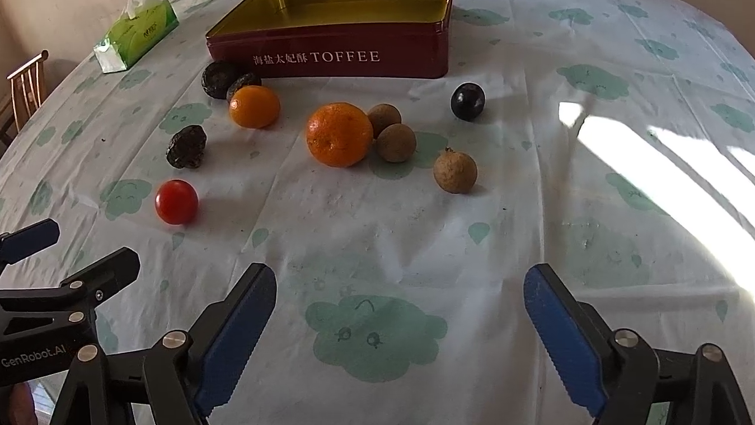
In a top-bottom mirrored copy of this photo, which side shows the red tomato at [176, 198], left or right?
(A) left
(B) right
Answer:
A
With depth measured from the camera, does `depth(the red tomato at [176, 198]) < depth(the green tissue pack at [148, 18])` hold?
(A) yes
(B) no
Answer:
A
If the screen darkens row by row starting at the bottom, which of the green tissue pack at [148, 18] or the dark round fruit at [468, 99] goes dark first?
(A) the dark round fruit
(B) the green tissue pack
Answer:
A
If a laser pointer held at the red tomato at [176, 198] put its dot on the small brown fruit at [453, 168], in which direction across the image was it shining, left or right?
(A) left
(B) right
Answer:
B
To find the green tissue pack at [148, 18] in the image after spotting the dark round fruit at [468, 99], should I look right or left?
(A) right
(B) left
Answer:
B
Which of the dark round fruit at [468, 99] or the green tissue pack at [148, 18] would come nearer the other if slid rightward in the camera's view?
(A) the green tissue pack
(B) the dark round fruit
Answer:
A
